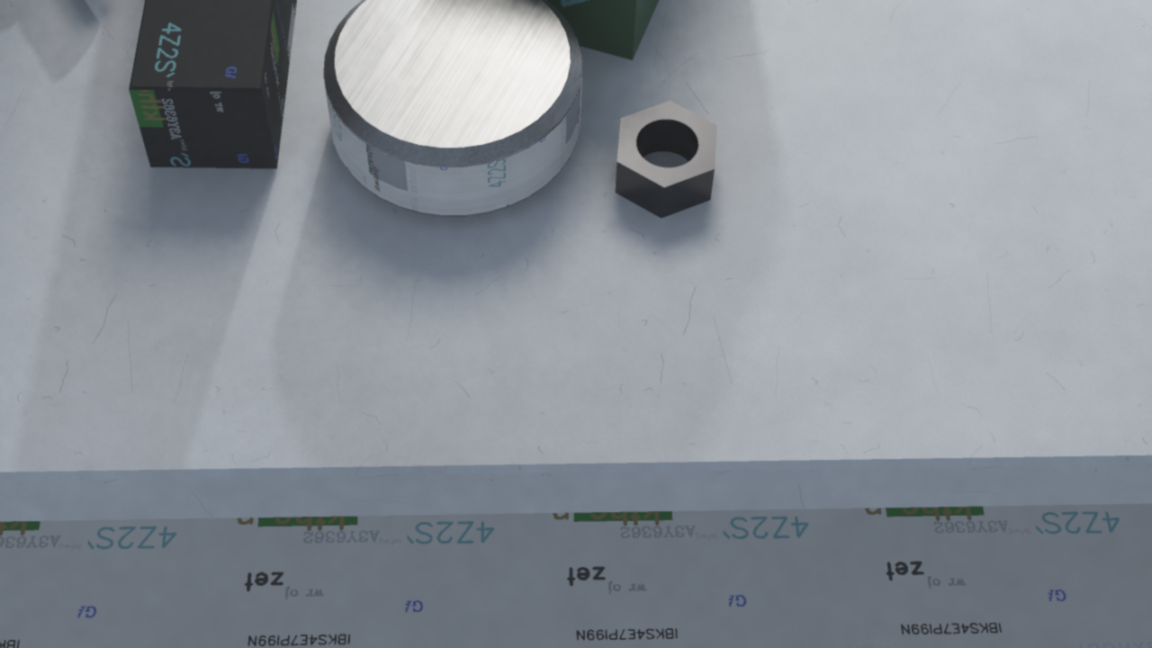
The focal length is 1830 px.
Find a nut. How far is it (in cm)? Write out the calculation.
Location: (668, 137)
Edge pixels: (661, 218), (671, 101)
Span in pixels = √((671 - 661)² + (218 - 101)²) = 117 px
True span ≈ 4.0 cm
Distance = focal length · true span / span in pixels = 1830 · 4.0 / 117 = 62.6 cm
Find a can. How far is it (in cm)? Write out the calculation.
Location: (454, 101)
Edge pixels: (328, 108), (580, 108)
Span in pixels = 580 - 328 = 252 px
True span ≈ 8.2 cm
Distance = focal length · true span / span in pixels = 1830 · 8.2 / 252 = 59.5 cm
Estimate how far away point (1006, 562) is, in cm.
150.2
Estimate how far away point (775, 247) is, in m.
0.601
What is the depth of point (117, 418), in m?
0.560
